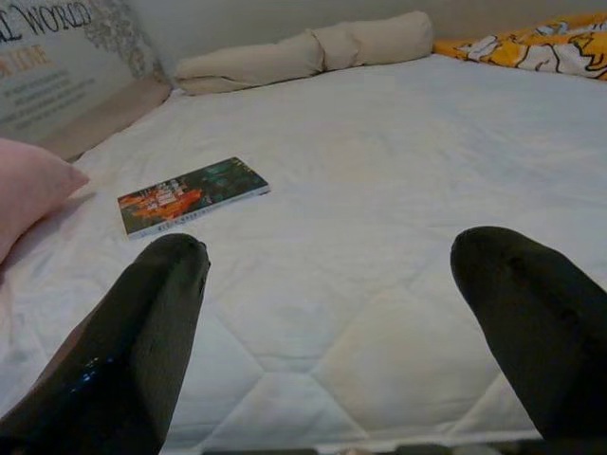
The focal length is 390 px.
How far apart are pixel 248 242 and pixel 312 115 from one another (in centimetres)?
49.0

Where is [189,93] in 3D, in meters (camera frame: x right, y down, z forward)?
(-0.376, -0.436, 1.271)

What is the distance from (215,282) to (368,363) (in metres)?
0.171

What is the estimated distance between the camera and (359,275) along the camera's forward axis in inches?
14.55

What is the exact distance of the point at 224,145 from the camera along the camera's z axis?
0.764m

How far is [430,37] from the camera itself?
3.874 feet

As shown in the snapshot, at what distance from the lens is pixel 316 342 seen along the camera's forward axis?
32.5 cm

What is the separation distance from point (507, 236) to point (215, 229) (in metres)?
0.417

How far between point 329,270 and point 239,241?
0.403 feet

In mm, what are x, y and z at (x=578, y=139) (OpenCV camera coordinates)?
(387, -121, 541)

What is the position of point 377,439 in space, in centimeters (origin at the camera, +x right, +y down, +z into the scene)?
(5.6, 16.0, 28.9)

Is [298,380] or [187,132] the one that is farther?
[187,132]

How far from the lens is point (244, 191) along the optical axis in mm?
544

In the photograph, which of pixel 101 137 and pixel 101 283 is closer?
pixel 101 283

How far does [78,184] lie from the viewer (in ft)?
1.980

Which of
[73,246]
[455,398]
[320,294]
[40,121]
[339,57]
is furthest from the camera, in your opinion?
[339,57]

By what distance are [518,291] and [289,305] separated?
0.289 m

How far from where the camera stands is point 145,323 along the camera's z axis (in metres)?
0.064

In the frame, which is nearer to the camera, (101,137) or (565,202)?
(565,202)

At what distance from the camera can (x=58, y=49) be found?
94.6 cm

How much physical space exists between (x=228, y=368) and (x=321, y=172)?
33.5 cm

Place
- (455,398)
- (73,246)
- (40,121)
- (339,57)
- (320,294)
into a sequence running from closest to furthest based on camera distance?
1. (455,398)
2. (320,294)
3. (73,246)
4. (40,121)
5. (339,57)

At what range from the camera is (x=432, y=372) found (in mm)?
299
